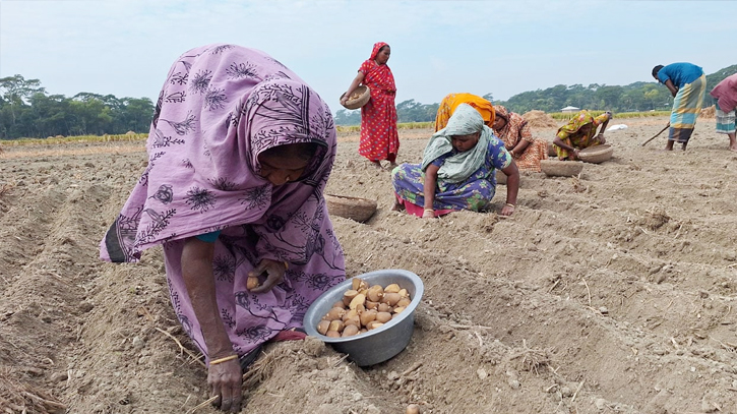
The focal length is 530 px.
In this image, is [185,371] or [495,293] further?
[495,293]

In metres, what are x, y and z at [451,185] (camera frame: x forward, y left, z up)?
(4.57, -0.72, 0.19)

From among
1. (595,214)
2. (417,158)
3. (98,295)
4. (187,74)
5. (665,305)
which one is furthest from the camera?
(417,158)

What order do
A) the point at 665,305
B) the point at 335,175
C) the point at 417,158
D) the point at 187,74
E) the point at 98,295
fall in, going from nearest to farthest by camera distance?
the point at 187,74
the point at 665,305
the point at 98,295
the point at 335,175
the point at 417,158

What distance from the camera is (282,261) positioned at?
243cm

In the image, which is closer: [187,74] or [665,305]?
[187,74]

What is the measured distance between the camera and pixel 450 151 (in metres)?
4.46

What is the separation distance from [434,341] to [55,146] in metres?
18.7

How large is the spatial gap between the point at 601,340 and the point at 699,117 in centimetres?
1782

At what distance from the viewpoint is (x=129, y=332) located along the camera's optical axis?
2475 mm

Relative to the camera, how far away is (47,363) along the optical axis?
7.66 feet

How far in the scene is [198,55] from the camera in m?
2.21

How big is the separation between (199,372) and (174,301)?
34cm

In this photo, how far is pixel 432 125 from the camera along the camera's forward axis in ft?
82.1

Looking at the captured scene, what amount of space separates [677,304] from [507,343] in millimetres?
858

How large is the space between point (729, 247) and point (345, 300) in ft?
8.64

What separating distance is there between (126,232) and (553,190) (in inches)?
178

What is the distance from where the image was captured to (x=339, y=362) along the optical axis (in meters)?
2.03

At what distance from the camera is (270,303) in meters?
2.38

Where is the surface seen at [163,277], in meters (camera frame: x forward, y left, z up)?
(3.25, 1.27, -0.43)

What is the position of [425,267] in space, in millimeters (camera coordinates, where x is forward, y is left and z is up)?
(3215, -347, -366)

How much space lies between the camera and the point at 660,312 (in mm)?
2570

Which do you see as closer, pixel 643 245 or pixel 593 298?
pixel 593 298
